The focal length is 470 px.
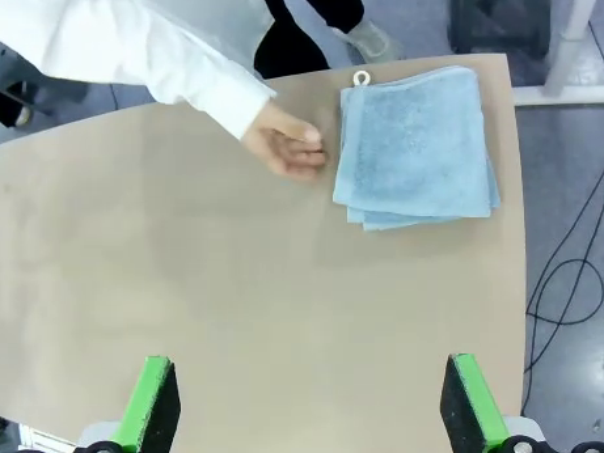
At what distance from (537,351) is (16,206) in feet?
4.706

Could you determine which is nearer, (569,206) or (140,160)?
(140,160)

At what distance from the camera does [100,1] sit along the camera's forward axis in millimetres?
451

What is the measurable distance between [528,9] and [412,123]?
2.889 feet

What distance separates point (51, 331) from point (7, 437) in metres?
1.569

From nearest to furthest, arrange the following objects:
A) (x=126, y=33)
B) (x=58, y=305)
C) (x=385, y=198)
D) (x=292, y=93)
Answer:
(x=126, y=33) → (x=385, y=198) → (x=292, y=93) → (x=58, y=305)

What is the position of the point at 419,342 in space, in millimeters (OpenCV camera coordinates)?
(146, 142, 565)

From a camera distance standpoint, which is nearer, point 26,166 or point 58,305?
point 58,305

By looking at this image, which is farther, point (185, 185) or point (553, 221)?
point (553, 221)

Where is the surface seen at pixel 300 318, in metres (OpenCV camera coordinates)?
(-0.002, 0.122, 0.621)

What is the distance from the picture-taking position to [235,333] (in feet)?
2.141

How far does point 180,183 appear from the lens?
70.7 cm

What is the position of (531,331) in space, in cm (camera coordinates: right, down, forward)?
(69.6, 31.2, 130.3)

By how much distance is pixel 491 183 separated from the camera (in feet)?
1.773

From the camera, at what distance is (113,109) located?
1.926 m

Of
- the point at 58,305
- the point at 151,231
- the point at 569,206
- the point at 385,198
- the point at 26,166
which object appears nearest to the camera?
the point at 385,198

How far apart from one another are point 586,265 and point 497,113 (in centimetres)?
96.7

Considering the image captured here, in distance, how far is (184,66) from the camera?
499 mm

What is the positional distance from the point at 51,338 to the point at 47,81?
4.877ft

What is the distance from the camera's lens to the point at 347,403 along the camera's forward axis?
58.9 cm

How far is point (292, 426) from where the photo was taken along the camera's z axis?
2.005 feet

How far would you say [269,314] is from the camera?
0.637 m

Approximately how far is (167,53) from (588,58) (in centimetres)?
139.2
